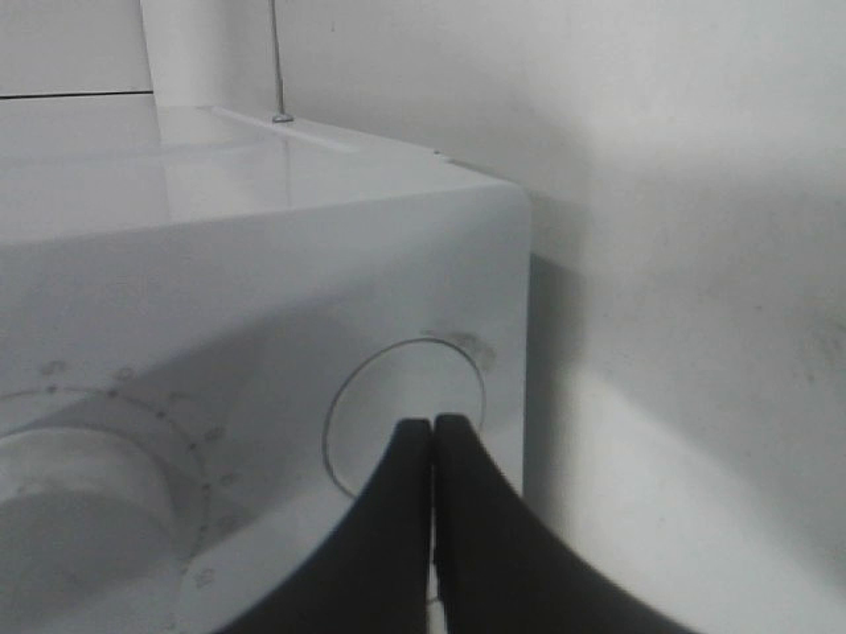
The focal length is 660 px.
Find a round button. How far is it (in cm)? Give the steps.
Location: (421, 377)
Edges: (324, 447), (473, 364)
Apparent size = √((473 − 324)² + (447 − 364)²) = 171 px
Actual size ≈ 3.4 cm
Depth = focal length × actual size / apparent size = 660 × 3.4 / 171 = 13.1 cm
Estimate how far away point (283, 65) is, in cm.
32.4
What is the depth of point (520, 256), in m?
0.133
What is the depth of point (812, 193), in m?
0.099
